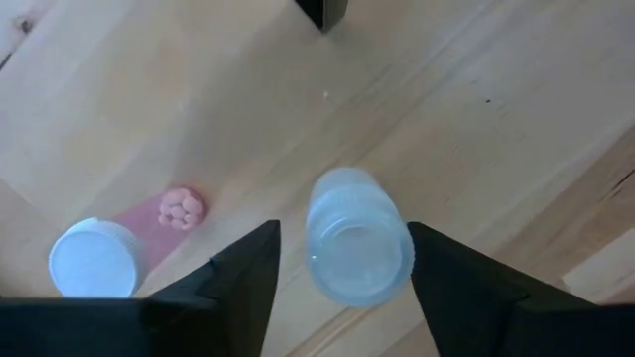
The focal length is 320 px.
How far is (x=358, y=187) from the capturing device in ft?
0.35

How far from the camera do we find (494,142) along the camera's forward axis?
14.6cm

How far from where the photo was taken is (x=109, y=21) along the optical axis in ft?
0.46

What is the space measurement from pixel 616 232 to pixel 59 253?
0.23 m

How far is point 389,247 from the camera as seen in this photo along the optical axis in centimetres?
8.8

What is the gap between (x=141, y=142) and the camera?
150 mm

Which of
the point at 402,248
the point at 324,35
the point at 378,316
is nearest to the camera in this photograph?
the point at 402,248

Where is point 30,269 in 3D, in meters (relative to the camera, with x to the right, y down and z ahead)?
(-0.151, 0.046, 0.166)

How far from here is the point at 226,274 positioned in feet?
0.22

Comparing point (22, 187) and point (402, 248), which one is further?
point (22, 187)

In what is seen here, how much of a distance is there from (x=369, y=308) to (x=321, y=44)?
13.0 cm

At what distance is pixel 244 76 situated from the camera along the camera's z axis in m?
0.14

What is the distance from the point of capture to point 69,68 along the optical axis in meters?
0.14

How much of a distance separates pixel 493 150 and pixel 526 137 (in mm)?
16

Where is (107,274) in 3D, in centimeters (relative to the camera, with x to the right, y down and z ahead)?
(-6.2, 2.7, 9.3)

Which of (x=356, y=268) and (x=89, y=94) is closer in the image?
(x=356, y=268)

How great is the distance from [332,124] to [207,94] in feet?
0.19
